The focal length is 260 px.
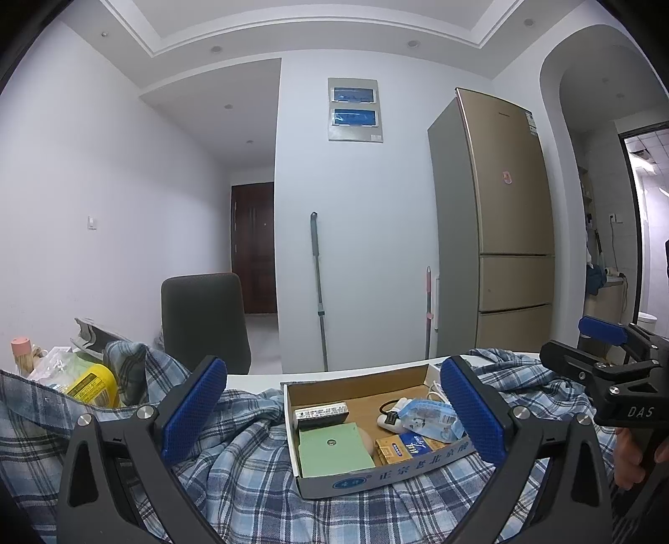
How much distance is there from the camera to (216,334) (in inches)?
38.66

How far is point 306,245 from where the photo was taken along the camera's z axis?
1.420 meters

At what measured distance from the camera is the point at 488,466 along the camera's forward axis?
0.191 meters

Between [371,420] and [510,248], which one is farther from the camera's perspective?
[510,248]

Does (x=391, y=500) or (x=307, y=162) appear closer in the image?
(x=391, y=500)

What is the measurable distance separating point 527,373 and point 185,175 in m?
3.170

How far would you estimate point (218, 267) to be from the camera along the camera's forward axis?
3497 millimetres

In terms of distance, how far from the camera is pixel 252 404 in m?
0.305

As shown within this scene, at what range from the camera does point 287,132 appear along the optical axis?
4.426 ft

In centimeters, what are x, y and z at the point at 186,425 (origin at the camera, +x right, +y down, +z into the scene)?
(-5.3, 5.1, 7.0)

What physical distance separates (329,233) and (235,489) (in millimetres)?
1333

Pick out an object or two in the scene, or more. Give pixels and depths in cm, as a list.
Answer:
- pink-handled broom (429, 312): 114.7 cm
- tall gold refrigerator (501, 221): 93.4 cm
- dark wooden door (254, 247): 395.7 cm
- electrical panel (354, 109): 133.7 cm
- mop (317, 288): 143.4 cm
- dark chair (205, 322): 94.8 cm

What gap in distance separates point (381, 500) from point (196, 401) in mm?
209

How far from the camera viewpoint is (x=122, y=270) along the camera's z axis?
145.7 centimetres

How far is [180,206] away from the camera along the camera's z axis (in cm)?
236.3

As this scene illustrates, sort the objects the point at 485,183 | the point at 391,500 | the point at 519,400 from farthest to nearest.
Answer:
the point at 485,183
the point at 519,400
the point at 391,500

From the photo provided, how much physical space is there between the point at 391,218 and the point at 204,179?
2693 mm

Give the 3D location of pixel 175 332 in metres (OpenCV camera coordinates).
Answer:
(-0.648, 0.204, 0.893)
